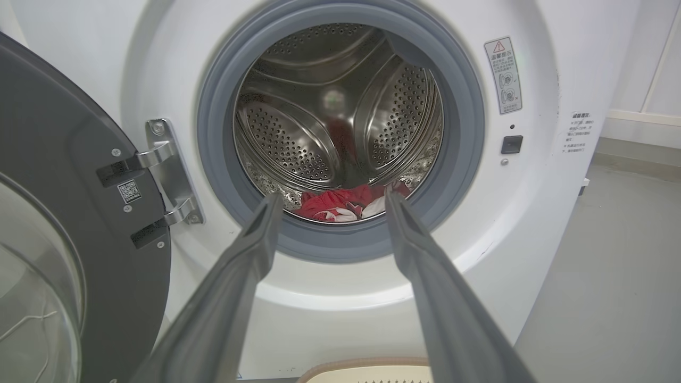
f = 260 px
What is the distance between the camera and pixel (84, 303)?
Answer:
9.4 in
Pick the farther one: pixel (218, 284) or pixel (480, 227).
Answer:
pixel (480, 227)
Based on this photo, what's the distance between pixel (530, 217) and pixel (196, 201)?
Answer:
17.3 in
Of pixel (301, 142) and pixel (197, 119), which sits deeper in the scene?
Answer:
pixel (301, 142)
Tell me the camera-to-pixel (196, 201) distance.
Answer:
13.3 in
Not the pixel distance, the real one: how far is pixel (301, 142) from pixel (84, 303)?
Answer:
22.0 in
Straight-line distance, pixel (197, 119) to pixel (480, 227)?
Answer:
15.5 in
